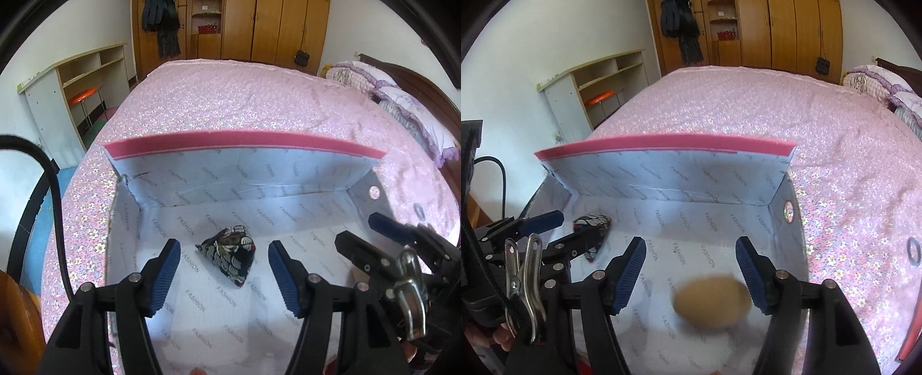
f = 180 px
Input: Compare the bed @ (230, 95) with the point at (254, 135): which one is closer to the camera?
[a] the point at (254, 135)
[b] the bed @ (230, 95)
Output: a
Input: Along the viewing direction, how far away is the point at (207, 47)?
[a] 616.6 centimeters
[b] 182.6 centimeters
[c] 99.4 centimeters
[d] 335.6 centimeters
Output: b
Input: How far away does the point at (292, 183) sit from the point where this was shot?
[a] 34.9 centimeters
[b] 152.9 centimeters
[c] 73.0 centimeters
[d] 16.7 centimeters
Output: d
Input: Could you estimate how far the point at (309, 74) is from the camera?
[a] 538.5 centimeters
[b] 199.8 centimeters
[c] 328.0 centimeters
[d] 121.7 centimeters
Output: b
